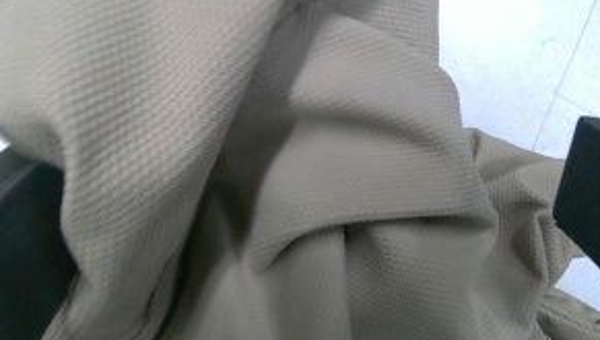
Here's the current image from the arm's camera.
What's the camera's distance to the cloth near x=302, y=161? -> The camera is 95 mm from the cloth near x=302, y=161.
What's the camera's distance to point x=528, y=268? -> The camera is 113 mm from point x=528, y=268.
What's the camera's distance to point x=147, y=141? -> The camera is 59 mm from point x=147, y=141.
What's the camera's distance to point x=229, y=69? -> The camera is 72 mm from point x=229, y=69.
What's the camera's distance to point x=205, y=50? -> The camera is 71 mm from point x=205, y=50.
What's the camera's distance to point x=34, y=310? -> The camera is 66 mm from point x=34, y=310.
